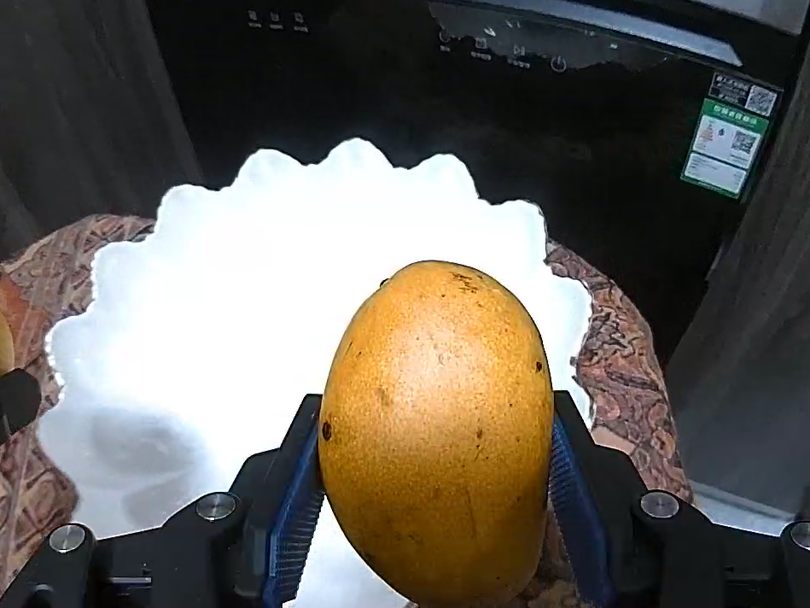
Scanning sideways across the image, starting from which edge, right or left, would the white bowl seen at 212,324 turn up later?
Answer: Right
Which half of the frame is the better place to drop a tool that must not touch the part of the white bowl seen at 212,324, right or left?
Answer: Right
